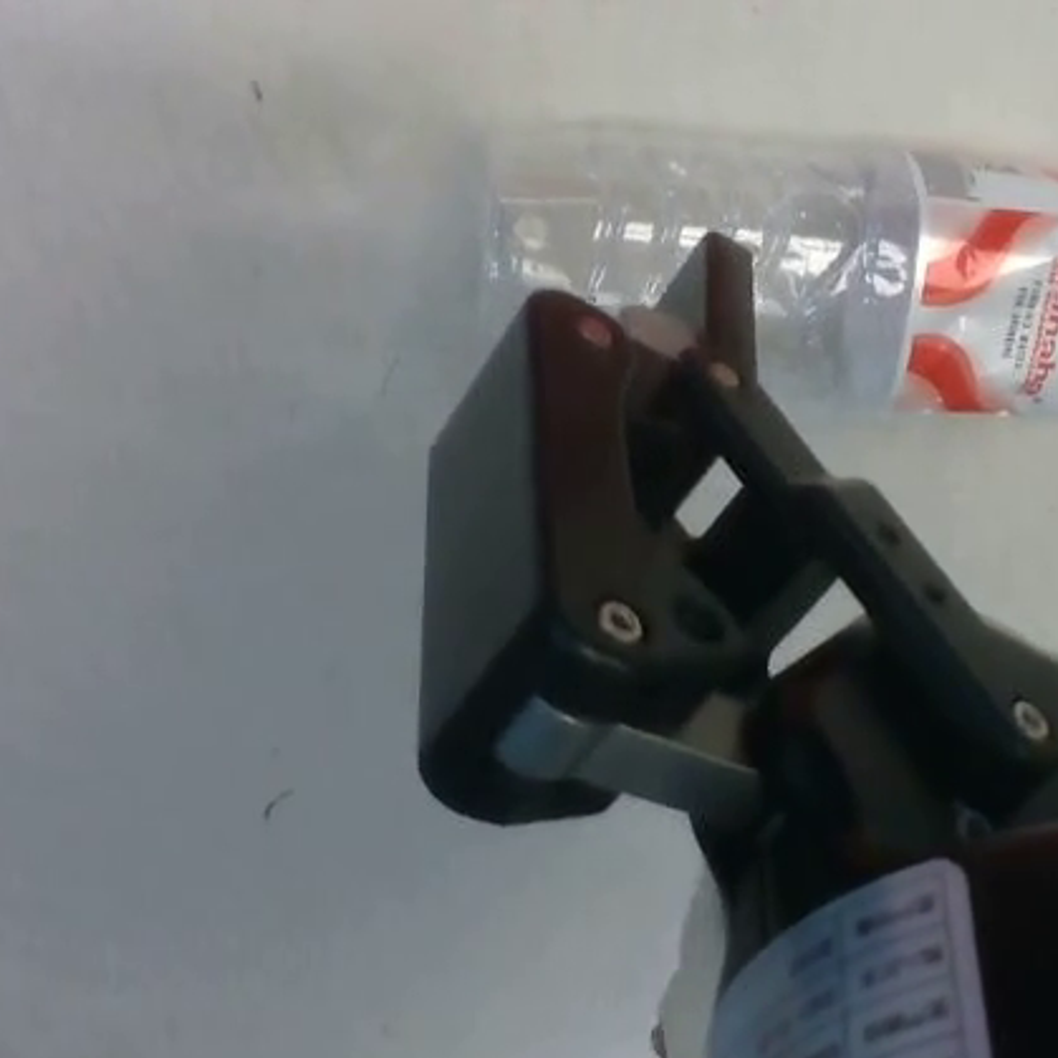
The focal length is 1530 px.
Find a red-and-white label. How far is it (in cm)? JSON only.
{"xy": [1008, 289], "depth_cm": 38.6}
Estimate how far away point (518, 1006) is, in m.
0.611
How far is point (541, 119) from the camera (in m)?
0.404
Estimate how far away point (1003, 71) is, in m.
0.412
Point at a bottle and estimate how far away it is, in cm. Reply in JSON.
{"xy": [925, 279], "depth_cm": 38.1}
